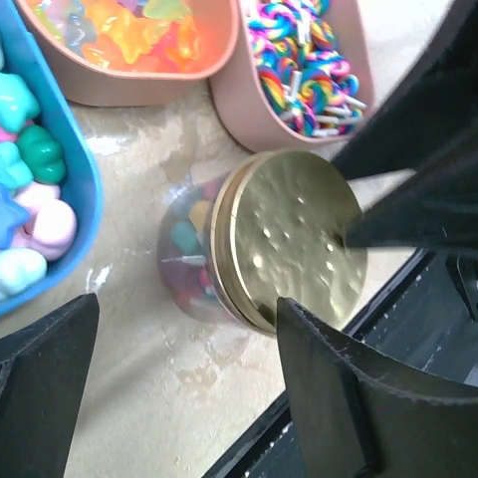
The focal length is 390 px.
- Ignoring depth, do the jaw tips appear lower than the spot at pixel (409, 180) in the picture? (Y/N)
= Y
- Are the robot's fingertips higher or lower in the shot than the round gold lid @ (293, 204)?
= lower
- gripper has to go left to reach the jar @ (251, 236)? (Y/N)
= N
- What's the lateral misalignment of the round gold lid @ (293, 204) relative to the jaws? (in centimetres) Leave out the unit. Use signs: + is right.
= 4.5
